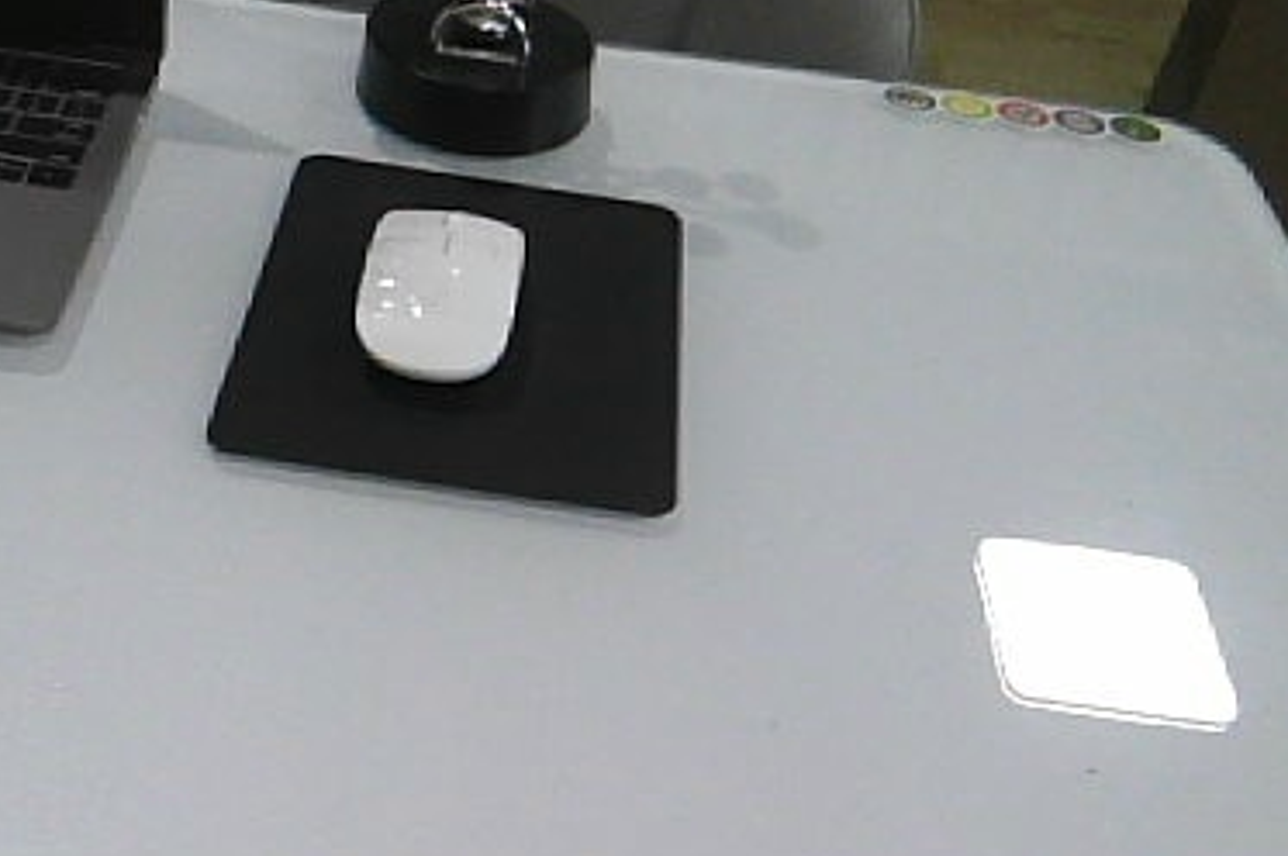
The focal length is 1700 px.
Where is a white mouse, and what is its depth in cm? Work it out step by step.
Pixel: (443, 270)
Edge pixels: (359, 282), (512, 308)
Apparent size = √((512 − 359)² + (308 − 282)²) = 155 px
Actual size ≈ 5.7 cm
Depth = focal length × actual size / apparent size = 1700 × 5.7 / 155 = 62.5 cm
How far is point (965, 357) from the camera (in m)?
0.672
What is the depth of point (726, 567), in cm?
56.6
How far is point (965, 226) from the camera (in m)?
0.744
